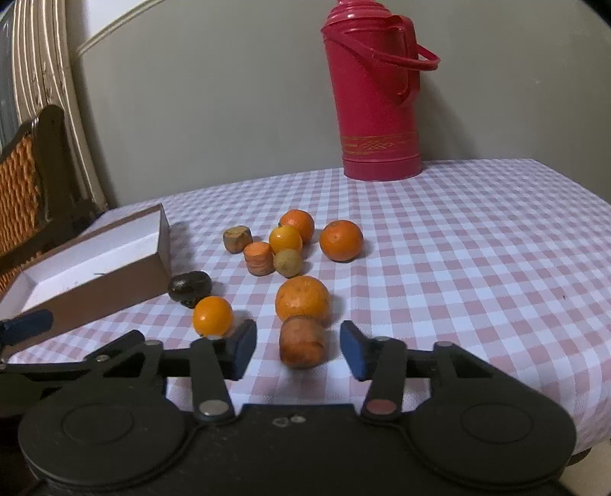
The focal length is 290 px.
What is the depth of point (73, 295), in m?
0.227
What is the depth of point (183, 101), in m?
0.565
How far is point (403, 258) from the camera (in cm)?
25.5
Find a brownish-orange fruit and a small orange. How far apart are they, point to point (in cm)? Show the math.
Brownish-orange fruit: at (302, 295), depth ~ 18.9 cm
Small orange: at (300, 219), depth ~ 29.6 cm
Difference in the image plane ~ 6.5 cm
Depth difference = 29.6 - 18.9 = 10.7 cm
Total distance = sqrt(difference in the image plane**2 + depth difference**2) = sqrt(6.5**2 + 10.7**2) = 12.5 cm
